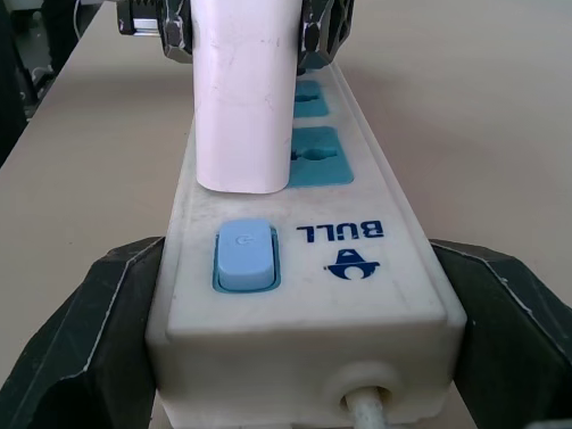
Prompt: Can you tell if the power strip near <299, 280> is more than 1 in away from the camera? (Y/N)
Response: Y

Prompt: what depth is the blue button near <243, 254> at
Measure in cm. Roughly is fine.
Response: 8

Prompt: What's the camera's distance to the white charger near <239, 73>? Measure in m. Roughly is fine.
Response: 0.09

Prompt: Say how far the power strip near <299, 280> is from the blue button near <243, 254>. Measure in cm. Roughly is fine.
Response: 1

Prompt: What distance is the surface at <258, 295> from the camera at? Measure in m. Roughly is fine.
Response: 0.08

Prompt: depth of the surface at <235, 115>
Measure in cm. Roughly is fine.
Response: 10

